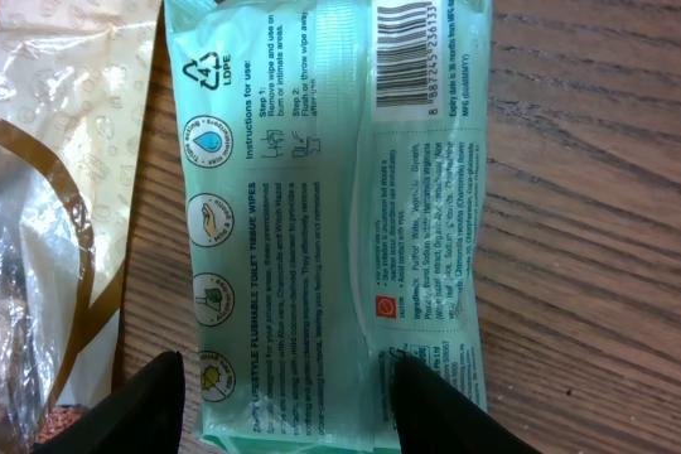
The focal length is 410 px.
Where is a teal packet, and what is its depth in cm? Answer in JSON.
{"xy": [331, 87], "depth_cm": 9.4}
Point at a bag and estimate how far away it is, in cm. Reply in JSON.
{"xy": [20, 73], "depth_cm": 10.5}
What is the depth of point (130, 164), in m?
0.121
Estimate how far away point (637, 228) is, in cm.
10.6
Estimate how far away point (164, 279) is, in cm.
12.9
